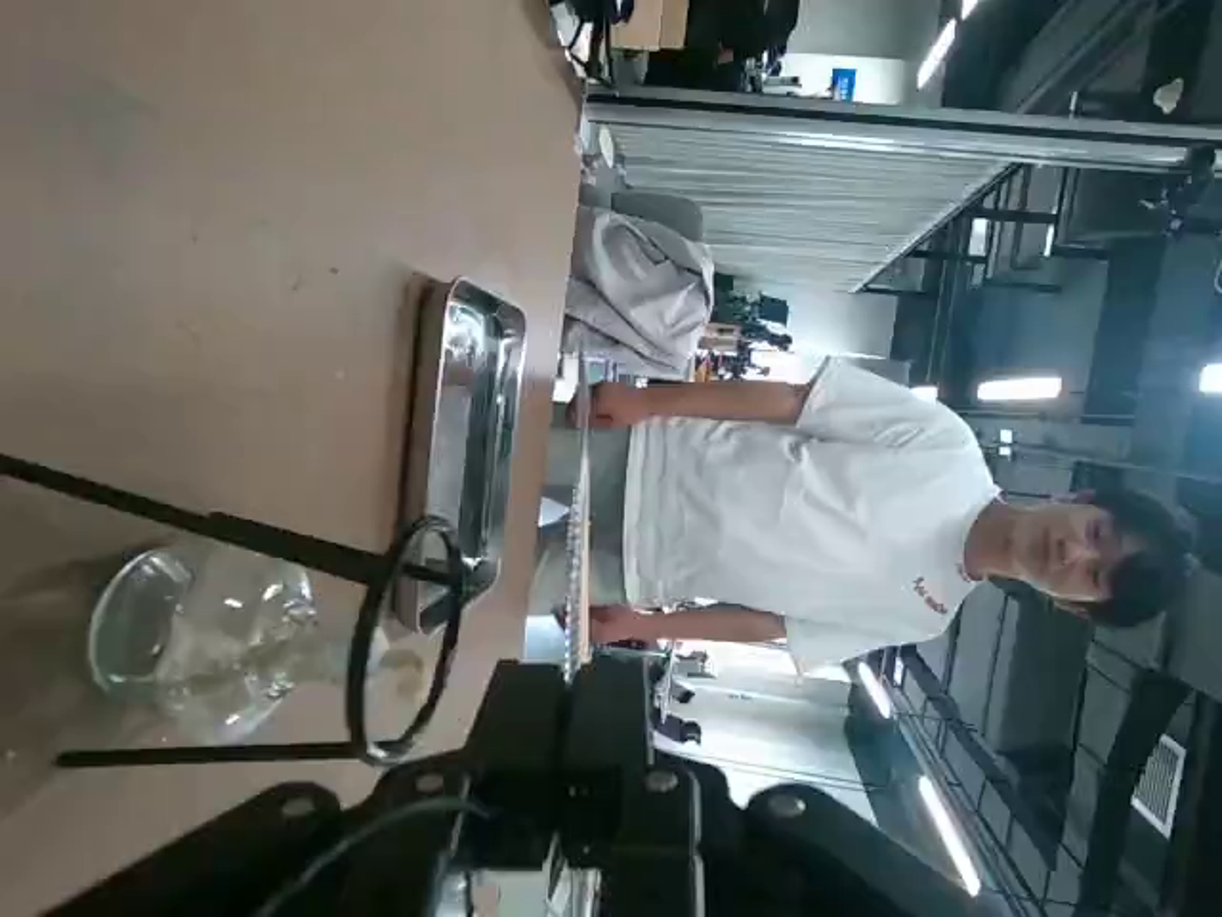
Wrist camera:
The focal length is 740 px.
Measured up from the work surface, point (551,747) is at 7.7in.
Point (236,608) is 1.8in above the work surface.
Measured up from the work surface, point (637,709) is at 8.2in.
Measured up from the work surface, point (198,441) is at 0.0in.
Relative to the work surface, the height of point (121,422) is 0.0in.
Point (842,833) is 9.3in above the work surface.
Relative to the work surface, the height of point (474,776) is 7.4in.
